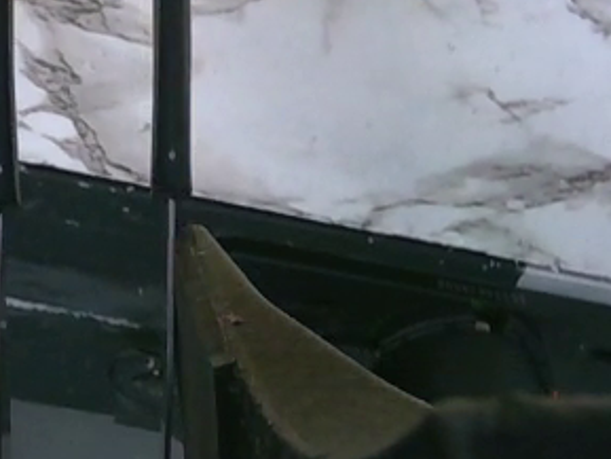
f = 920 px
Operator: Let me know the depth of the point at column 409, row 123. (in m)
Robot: 0.299
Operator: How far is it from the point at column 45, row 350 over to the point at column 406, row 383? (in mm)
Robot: 135
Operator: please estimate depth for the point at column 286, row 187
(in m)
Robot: 0.312
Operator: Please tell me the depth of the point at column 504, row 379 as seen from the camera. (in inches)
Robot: 13.0
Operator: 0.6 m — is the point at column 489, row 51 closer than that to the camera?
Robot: Yes
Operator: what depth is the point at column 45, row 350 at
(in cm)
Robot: 35.4
